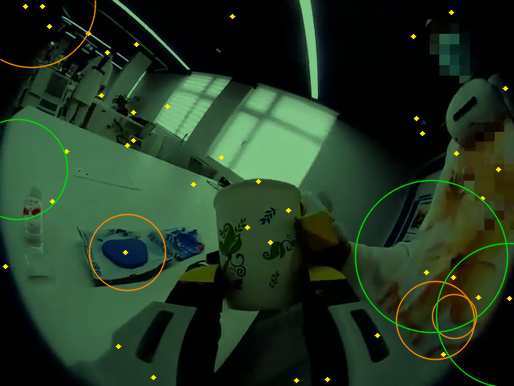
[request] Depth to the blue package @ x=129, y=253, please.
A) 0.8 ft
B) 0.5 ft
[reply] A
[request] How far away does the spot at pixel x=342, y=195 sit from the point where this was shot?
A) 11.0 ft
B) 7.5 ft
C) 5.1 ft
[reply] B
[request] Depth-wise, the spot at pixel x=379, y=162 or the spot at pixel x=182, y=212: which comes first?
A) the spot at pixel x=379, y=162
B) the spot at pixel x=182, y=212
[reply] B
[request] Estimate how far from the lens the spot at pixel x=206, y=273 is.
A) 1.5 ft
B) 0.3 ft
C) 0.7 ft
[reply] B
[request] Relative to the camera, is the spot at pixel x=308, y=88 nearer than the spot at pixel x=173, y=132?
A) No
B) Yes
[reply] B
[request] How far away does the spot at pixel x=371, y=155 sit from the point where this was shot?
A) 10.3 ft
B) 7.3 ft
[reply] B
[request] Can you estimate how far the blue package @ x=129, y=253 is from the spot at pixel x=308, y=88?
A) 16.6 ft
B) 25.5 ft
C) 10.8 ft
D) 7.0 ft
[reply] C
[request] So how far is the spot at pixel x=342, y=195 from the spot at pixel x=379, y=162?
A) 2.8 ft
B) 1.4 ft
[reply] A
